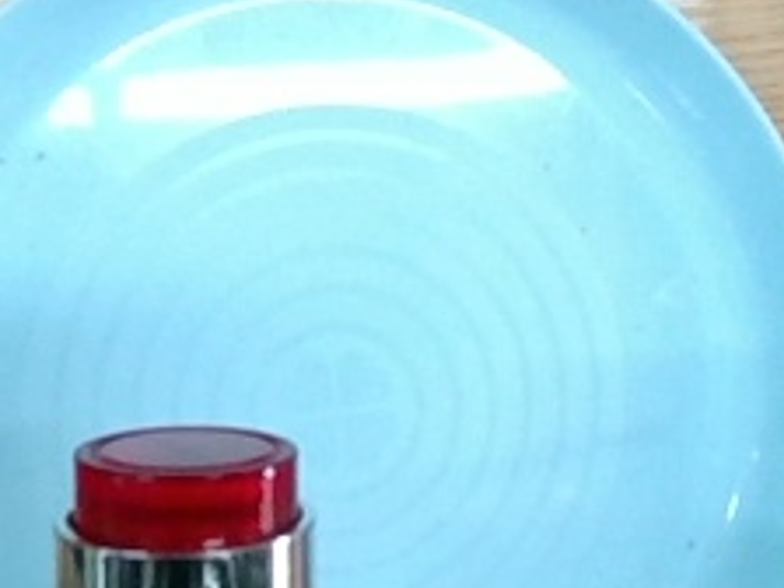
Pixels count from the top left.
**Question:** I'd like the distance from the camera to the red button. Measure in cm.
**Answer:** Around 12.0 cm

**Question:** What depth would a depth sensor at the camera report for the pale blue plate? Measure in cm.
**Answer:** Around 25.1 cm

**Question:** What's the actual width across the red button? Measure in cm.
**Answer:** Around 2.0 cm

